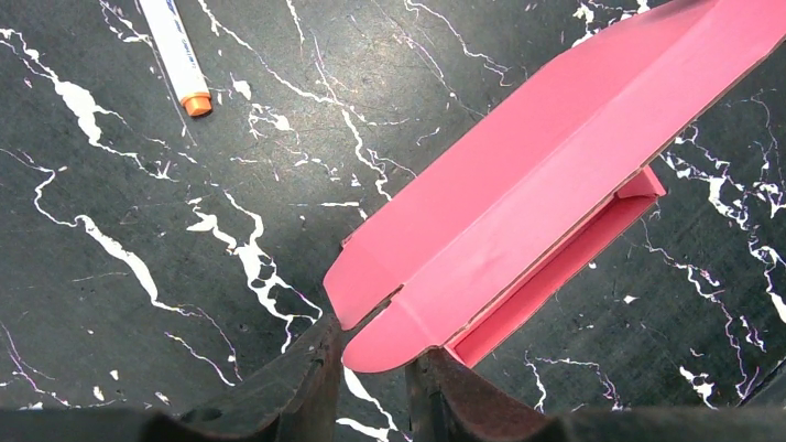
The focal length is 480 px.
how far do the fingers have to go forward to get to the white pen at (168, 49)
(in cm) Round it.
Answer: around 11 centimetres
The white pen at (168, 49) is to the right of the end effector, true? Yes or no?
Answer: no
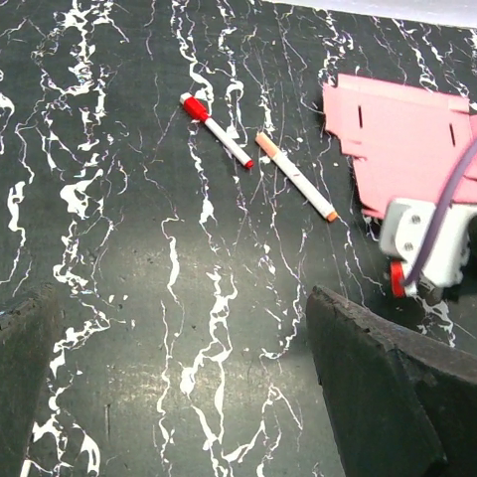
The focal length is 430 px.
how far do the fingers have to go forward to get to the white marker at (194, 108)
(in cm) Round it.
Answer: around 33 centimetres
